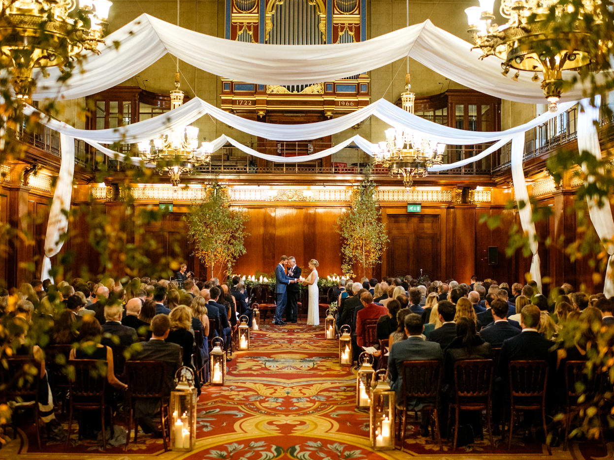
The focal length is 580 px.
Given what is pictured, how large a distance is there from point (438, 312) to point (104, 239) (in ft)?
15.7

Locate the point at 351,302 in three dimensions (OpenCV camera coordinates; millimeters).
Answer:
(710, 1151, 9236)

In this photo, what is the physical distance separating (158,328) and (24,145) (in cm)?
364

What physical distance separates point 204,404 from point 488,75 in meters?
5.05

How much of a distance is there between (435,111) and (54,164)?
11115 mm

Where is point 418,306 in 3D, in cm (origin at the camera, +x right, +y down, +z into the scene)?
(144, 99, 756)

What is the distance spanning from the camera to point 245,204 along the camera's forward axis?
1723 centimetres

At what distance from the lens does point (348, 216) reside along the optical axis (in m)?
16.7

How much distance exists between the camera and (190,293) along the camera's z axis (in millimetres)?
7972

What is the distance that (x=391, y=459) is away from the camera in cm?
500

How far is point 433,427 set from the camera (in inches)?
224

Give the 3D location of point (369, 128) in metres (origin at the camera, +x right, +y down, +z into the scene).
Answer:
(1.97, -3.20, 18.34)

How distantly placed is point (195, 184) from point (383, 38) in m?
11.2

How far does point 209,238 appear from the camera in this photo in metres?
15.3

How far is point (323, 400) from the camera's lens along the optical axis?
6.90 metres

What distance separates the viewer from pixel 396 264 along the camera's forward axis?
1755 centimetres

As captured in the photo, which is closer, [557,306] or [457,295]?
[557,306]

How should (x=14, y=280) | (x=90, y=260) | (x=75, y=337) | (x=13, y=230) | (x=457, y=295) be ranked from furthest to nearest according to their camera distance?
1. (x=90, y=260)
2. (x=14, y=280)
3. (x=457, y=295)
4. (x=75, y=337)
5. (x=13, y=230)

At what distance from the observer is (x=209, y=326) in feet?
24.5

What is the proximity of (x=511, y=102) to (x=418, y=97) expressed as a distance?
2753mm

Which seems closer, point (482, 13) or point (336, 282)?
point (482, 13)

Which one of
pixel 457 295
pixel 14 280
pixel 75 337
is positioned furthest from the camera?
pixel 14 280

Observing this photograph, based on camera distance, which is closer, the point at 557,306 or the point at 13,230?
the point at 13,230
